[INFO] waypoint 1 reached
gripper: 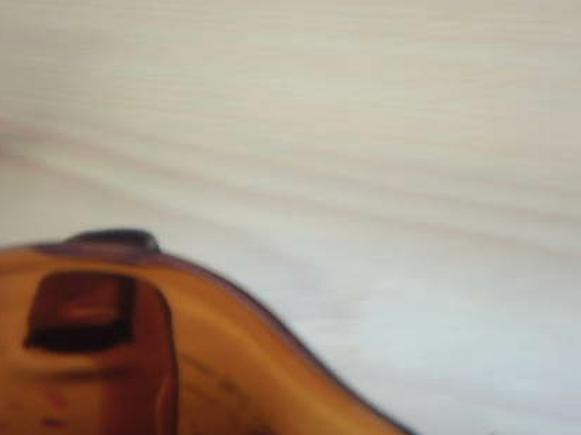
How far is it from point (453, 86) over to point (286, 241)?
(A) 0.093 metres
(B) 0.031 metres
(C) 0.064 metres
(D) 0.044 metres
C
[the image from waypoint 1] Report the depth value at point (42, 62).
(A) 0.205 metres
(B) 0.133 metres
A
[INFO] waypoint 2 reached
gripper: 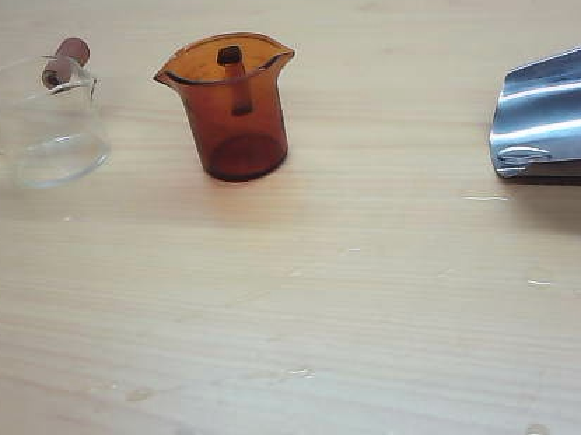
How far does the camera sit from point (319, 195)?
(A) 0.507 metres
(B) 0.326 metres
B
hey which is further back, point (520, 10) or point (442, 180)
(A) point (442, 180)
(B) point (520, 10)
B
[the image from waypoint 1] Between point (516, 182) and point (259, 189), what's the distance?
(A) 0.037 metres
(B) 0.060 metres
B
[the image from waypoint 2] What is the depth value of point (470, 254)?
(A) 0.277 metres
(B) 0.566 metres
A
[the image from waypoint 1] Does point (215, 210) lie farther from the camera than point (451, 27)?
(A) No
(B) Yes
A
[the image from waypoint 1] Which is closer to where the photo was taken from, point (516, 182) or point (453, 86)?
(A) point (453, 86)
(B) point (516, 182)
B
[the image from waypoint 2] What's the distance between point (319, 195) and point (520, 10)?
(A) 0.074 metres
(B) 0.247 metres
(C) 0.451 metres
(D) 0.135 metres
B
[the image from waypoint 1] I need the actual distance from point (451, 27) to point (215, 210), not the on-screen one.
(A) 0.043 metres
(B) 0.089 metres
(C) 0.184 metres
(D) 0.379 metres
B
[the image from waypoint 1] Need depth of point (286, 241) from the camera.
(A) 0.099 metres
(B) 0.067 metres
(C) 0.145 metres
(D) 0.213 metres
C
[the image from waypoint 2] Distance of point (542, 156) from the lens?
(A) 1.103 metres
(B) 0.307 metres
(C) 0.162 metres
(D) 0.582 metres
B
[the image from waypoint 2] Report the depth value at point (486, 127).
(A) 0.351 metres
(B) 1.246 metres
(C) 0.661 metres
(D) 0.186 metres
A
